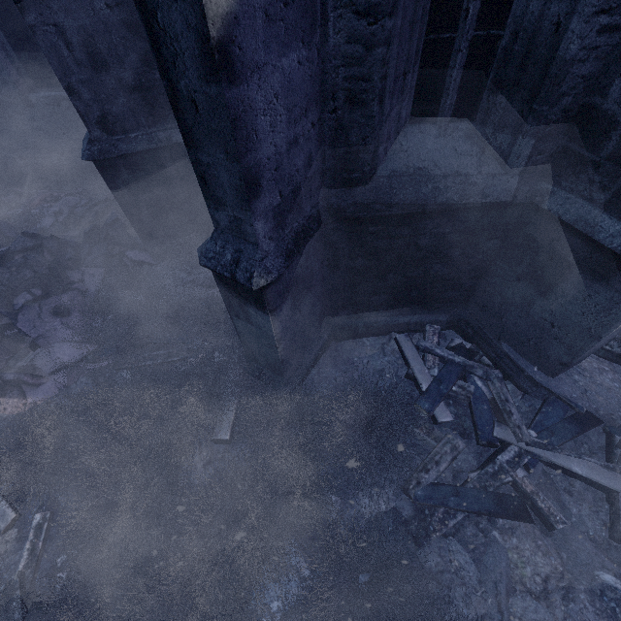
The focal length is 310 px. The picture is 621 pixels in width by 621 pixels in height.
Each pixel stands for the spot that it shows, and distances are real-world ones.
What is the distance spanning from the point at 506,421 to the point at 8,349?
7.35m

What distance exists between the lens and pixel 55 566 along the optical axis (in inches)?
129

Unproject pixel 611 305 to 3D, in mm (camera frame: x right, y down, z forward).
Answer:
(2774, -49, 2859)

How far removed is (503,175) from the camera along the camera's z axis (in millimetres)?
3068

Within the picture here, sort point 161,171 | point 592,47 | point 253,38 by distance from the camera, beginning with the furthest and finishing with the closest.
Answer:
point 161,171 > point 592,47 > point 253,38

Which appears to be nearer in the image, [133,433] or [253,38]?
[253,38]

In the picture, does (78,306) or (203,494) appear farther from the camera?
(78,306)

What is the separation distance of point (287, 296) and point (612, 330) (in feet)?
10.3

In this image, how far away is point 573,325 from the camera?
3.25m

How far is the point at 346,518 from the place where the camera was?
3.35 metres

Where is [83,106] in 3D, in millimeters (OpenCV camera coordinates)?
(-2802, -2526, 3840)

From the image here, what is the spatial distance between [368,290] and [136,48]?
399 cm

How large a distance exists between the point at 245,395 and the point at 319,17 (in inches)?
155

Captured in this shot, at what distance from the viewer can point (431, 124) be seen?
305cm

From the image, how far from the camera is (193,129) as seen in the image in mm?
1972

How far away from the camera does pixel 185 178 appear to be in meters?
4.80

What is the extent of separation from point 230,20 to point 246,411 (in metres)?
3.80

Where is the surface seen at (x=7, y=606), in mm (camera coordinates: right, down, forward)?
(-2918, 2853, 2988)

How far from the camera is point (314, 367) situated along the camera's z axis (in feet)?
15.2

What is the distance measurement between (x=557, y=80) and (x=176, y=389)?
4927mm

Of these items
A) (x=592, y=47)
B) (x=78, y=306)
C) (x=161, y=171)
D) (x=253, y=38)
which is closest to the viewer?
(x=253, y=38)

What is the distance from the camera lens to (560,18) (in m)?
2.22

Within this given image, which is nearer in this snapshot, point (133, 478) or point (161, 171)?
point (133, 478)
